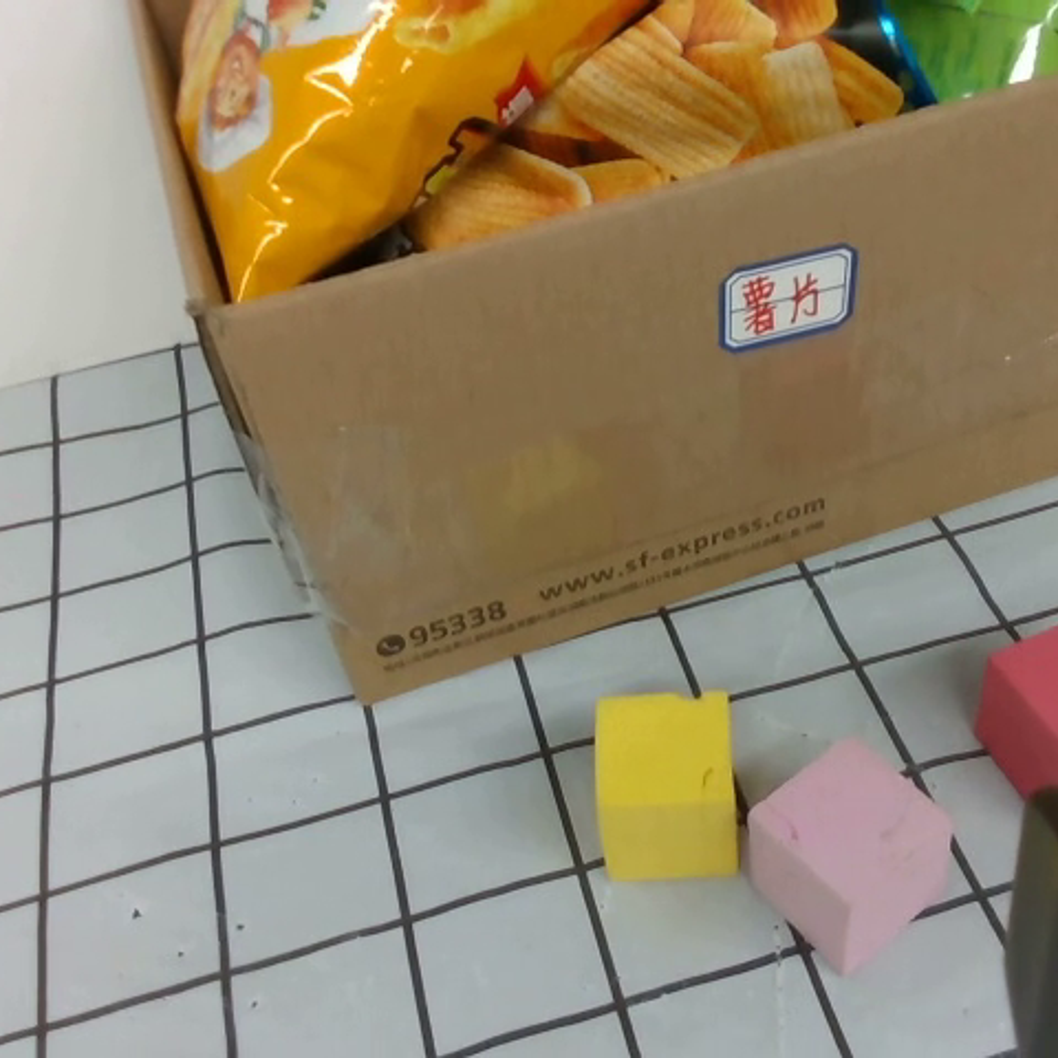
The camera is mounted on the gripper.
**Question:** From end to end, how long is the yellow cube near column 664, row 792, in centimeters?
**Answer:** 4.9 centimeters

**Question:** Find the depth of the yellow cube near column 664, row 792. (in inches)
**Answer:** 13.4 inches

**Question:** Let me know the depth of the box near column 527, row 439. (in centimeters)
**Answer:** 35.5 centimeters

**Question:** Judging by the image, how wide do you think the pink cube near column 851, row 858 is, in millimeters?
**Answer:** 49 millimeters

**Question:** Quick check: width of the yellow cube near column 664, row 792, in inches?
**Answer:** 1.4 inches

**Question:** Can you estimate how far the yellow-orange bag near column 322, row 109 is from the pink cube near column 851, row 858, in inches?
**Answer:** 8.9 inches

